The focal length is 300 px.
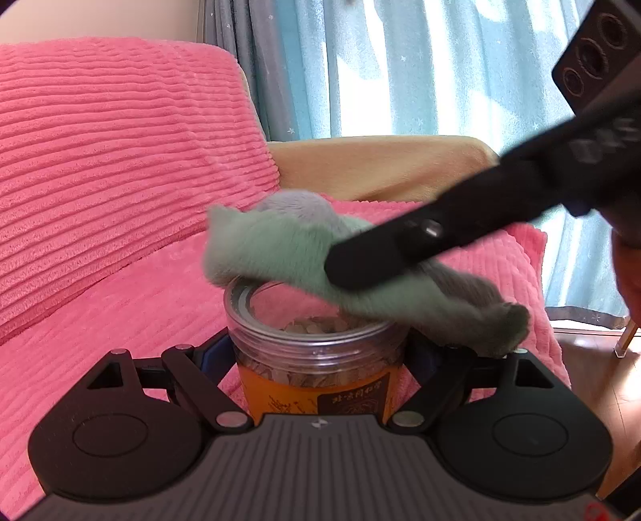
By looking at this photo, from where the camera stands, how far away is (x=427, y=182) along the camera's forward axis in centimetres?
56.2

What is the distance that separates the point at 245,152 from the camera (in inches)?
23.31

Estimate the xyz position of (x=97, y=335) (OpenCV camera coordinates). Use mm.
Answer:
(-205, 69, 216)

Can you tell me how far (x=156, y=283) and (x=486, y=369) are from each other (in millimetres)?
337

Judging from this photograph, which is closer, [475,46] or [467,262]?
[467,262]

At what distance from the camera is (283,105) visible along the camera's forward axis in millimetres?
710

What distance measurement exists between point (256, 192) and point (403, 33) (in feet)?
1.729

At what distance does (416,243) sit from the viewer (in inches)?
3.25

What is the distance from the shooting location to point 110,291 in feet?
0.968

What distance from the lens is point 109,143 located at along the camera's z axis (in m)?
0.311

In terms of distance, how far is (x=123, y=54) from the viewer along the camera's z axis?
0.315 m

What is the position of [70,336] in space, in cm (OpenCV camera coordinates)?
(-24.5, 7.4, 21.1)

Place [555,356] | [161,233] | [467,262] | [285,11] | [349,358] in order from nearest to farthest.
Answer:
[349,358]
[555,356]
[467,262]
[161,233]
[285,11]

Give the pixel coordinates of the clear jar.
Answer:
[312,345]

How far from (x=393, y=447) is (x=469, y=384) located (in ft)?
0.151

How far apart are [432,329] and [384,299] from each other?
20mm

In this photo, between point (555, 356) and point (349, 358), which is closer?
point (349, 358)

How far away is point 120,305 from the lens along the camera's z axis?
0.265 meters
